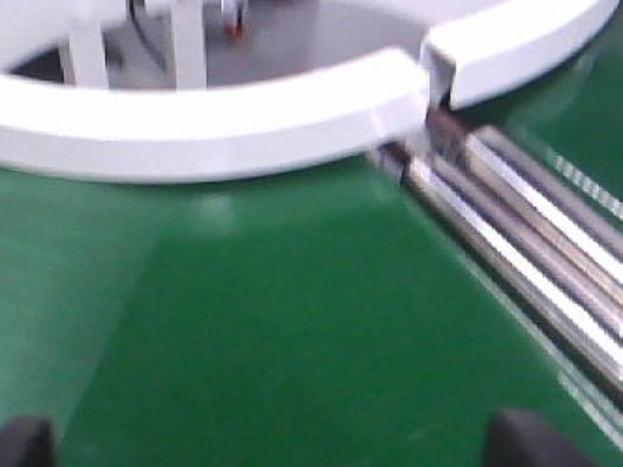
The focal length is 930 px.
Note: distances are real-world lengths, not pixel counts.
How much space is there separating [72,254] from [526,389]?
0.24 m

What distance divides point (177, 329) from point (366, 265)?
0.354ft

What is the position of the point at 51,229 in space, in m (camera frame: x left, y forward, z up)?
(0.144, 0.509, 0.002)

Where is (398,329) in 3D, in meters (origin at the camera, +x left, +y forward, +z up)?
(-0.043, 0.467, -0.048)

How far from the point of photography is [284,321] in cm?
46.8

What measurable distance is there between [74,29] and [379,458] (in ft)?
2.40

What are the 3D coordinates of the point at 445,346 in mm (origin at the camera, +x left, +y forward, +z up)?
(-66, 460, -56)

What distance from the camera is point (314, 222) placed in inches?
20.47

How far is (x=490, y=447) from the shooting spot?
13.2 cm

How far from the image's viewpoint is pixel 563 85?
63.1 cm

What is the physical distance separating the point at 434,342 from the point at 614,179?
6.97 inches

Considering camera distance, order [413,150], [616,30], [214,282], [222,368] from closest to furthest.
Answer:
1. [222,368]
2. [214,282]
3. [413,150]
4. [616,30]

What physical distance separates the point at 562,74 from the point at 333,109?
19.1 cm

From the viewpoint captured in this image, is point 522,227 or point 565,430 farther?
point 522,227

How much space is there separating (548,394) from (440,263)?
3.76 inches

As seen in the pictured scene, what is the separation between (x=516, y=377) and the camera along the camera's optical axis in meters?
0.45

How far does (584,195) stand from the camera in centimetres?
55.0

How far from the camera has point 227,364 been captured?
1.464 ft

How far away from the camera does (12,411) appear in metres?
0.42

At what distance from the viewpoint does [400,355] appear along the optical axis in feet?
1.49

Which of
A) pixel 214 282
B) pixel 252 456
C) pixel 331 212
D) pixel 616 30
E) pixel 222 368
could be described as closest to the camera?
pixel 252 456

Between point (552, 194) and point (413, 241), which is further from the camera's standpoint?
point (552, 194)

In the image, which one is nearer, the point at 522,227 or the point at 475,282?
the point at 475,282
